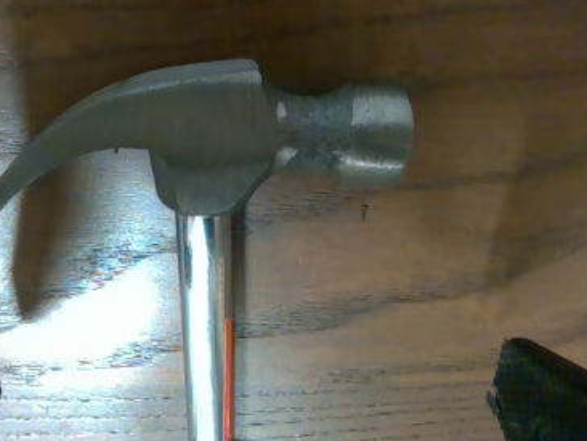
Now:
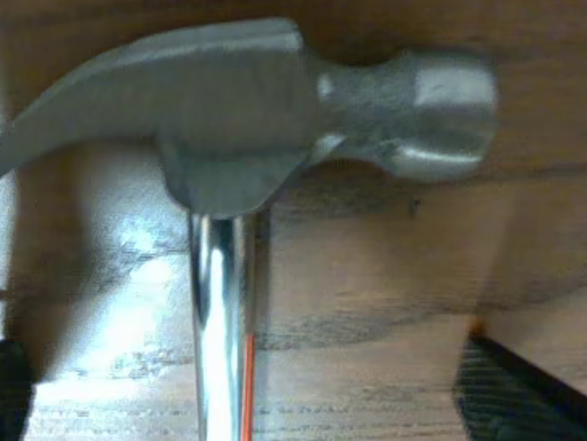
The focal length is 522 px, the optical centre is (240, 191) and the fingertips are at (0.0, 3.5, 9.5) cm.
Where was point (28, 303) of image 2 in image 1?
[37, 299]
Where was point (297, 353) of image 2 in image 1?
[272, 340]
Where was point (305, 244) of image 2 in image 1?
[275, 243]
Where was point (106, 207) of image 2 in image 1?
[107, 213]
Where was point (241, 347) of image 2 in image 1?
[222, 333]
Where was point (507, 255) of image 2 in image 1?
[444, 250]
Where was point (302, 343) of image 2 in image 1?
[276, 331]
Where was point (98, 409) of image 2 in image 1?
[97, 396]
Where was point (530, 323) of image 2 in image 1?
[467, 310]
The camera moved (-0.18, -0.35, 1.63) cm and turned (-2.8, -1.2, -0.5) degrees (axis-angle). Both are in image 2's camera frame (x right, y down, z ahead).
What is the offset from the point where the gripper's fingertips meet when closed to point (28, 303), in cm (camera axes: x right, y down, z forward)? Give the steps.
Same point in image 1: (37, 299)
Lens distortion: small
Corrected for the turn = (37, 299) rotated by (2.8, 1.2, 0.5) degrees = (50, 270)
Shift in y = 270 - 303 = -33 px
Pixels from centre = 270 - 191 = 79 px
Depth = (focal length * move down - pixels from centre * move ahead) / shift = (522 * (-0.35) - 79 * 1.63) / (-33) = (-182.7 - 128.77) / (-33) = -311.47 / (-33) = 9.4 cm
Right of the camera = (x - centre x) * depth / focal length = (28 - 240) * 9.4 / 522 = -3.8 cm
Down from the camera = (y - centre y) * depth / focal length = (303 - 191) * 9.4 / 522 = 2.0 cm
From the fingertips = (right, down, depth) - fingertips = (-3.8, 2.0, 9.4) - (0.0, 3.5, 9.5) = (-3.8, -1.5, -0.1) cm
Between the fingers? maybe
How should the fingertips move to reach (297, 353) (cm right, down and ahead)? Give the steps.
Same point in image 1: (272, 340)
Lens distortion: small
Corrected for the turn = (272, 340) rotated by (2.8, 1.2, 0.5) degrees = (281, 313)
Shift in y = 313 - 353 = -40 px
Pixels from centre = 313 - 191 = 122 px
Depth = (focal length * move down - pixels from centre * move ahead) / shift = (522 * (-0.35) - 122 * 1.63) / (-40) = (-182.7 - 198.86) / (-40) = -381.56 / (-40) = 9.5 cm
Right of the camera = (x - centre x) * depth / focal length = (297 - 240) * 9.5 / 522 = 1.0 cm
Down from the camera = (y - centre y) * depth / focal length = (353 - 191) * 9.5 / 522 = 2.9 cm
From the fingertips = (right, down, depth) - fingertips = (1.0, 2.9, 9.5) - (0.0, 3.5, 9.5) = (1.0, -0.6, 0.0) cm
Between the fingers? yes
